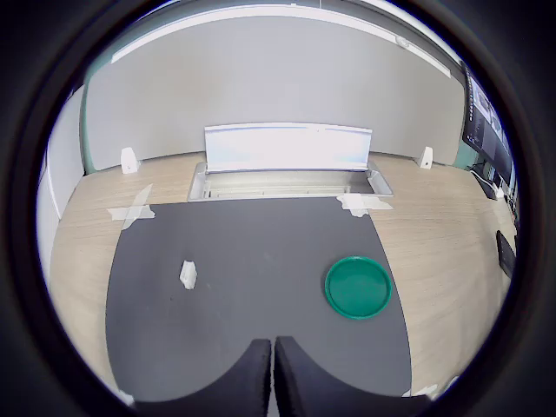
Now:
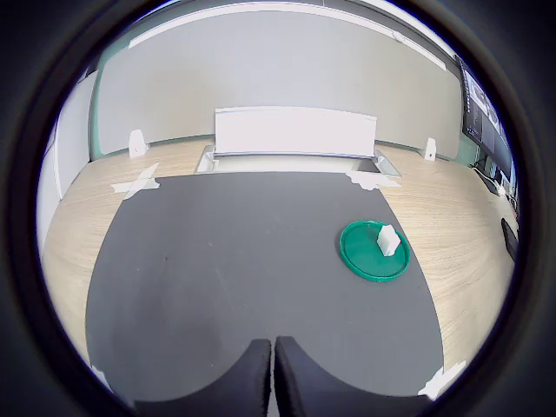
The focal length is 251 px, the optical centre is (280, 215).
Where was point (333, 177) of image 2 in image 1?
[323, 203]
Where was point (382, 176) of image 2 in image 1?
[374, 198]
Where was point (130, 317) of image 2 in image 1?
[149, 350]
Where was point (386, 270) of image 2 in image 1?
[366, 309]
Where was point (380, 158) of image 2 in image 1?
[373, 172]
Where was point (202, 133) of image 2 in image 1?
[193, 150]
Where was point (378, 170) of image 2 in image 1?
[370, 187]
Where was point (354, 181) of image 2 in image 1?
[344, 206]
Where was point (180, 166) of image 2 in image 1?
[172, 190]
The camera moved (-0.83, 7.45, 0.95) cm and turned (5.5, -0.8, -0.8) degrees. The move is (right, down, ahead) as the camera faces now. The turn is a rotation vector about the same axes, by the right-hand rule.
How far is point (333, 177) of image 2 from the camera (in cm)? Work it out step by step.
Same point in image 1: (323, 203)
Lens distortion: small
With the camera's turn undone = (323, 203) rotated by (-5.5, 0.8, 0.8) degrees = (327, 228)
Parallax in y = 228 − 177 = 51 px
Pixels from centre = 228 − 215 = 13 px
Depth = (focal length × move down − pixels from centre × move ahead) ÷ parallax = (251 × 7.45 − 13 × 0.95) ÷ 51 = (1869.95 − 12.35) ÷ 51 = 1857.6 ÷ 51 = 36.4 cm
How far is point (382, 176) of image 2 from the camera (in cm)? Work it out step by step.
Same point in image 1: (374, 198)
Lens distortion: too large to triangulate
Depth ≈ 37.4 cm
